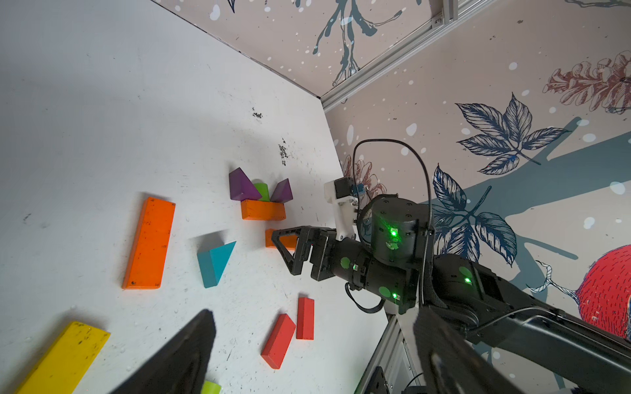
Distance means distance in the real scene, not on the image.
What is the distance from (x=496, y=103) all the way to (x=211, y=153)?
0.658m

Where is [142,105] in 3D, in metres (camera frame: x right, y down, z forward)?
(-0.222, -0.106, 0.285)

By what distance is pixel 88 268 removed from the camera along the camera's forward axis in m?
0.202

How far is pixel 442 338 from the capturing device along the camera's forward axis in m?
0.076

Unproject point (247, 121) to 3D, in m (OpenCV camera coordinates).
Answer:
(-0.131, -0.131, 0.437)

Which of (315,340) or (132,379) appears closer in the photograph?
(132,379)

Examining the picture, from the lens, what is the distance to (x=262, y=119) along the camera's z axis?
0.479 metres

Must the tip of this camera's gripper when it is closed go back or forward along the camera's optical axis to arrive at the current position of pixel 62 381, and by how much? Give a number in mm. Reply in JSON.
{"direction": "forward", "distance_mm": 68}

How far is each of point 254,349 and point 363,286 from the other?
17.1 cm

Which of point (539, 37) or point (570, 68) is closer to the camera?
point (570, 68)

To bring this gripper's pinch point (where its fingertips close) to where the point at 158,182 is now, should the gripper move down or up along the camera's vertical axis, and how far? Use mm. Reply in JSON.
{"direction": "up", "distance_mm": 62}

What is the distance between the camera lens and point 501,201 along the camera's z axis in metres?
0.540

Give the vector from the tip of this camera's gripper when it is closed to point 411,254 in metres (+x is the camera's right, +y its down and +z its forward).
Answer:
(0.113, 0.017, 0.160)

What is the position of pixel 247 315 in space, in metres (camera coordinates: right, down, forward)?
(-0.094, 0.162, 0.312)

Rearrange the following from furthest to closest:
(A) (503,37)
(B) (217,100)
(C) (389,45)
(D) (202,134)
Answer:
(C) (389,45)
(A) (503,37)
(B) (217,100)
(D) (202,134)

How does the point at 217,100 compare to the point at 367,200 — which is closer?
the point at 217,100

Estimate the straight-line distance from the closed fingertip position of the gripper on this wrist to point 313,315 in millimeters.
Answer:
341

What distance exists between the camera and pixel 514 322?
233 mm

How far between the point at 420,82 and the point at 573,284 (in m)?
0.575

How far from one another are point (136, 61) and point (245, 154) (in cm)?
18.6

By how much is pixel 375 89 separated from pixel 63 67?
71.5cm

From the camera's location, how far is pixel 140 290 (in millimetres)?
227

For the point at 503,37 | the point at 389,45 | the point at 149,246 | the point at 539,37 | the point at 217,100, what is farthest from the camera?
the point at 389,45

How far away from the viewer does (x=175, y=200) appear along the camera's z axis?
28.1cm

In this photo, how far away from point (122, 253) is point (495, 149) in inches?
28.94

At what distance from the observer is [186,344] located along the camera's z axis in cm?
7.5

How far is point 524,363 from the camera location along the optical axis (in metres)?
0.545
